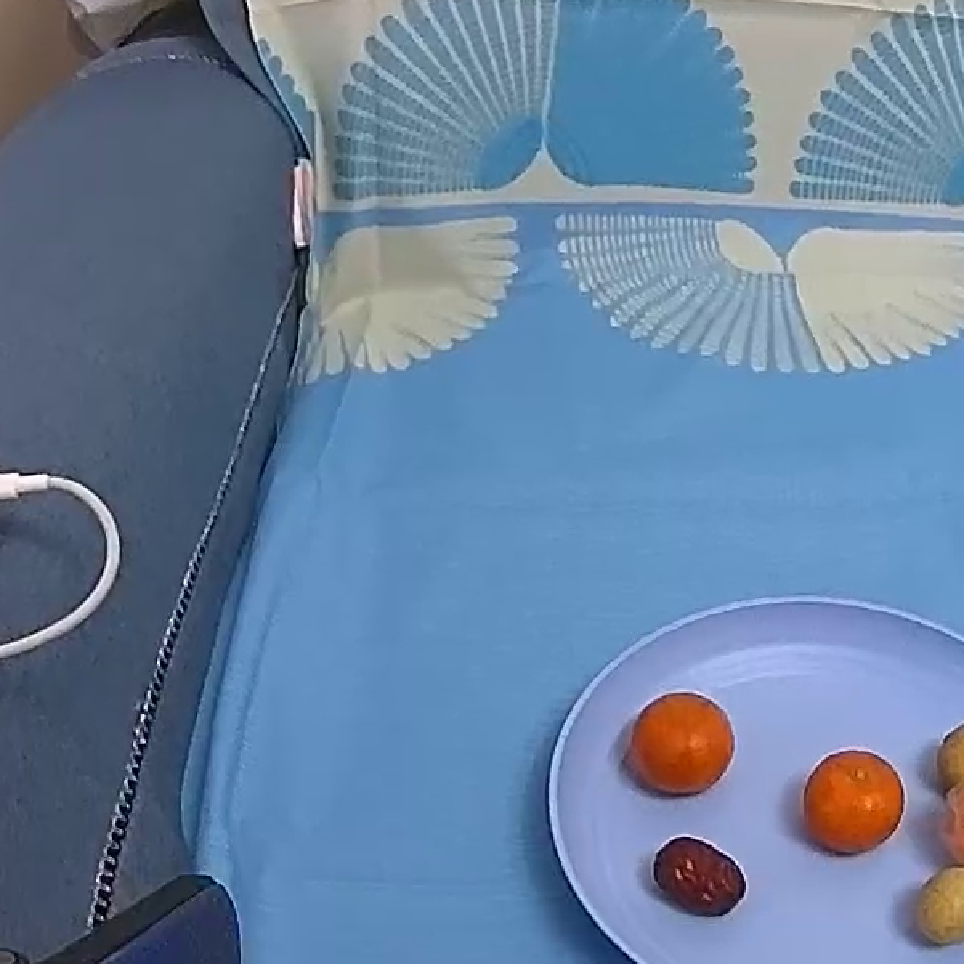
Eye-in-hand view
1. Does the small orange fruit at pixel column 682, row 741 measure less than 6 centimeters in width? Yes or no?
Yes.
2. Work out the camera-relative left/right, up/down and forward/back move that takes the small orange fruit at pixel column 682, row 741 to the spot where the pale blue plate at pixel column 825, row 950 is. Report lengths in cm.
Right 4.8 centimeters, then down 6.9 centimeters, then back 4.1 centimeters.
